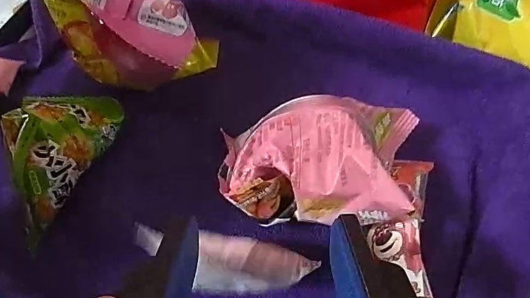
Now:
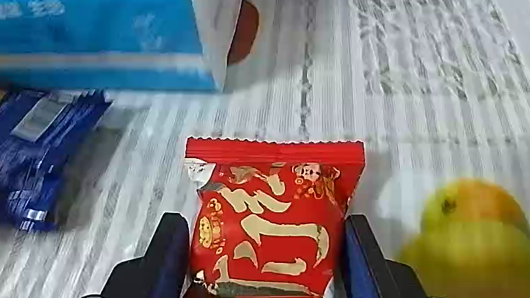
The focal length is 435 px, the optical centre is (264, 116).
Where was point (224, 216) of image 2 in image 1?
out of view
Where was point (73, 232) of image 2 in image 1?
out of view
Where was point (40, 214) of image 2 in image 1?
out of view
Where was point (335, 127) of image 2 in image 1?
out of view
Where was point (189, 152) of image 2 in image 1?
out of view
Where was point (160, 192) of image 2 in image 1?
out of view
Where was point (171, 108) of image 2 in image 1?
out of view
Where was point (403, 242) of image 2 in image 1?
out of view
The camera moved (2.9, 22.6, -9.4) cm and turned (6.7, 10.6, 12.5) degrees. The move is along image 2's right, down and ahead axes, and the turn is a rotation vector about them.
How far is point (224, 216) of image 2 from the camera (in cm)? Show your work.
Same point in image 1: out of view, so can't triangulate
Depth by eye: about 10.7 cm
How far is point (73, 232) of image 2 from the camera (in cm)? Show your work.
Same point in image 1: out of view, so can't triangulate
Depth by eye: about 13.3 cm
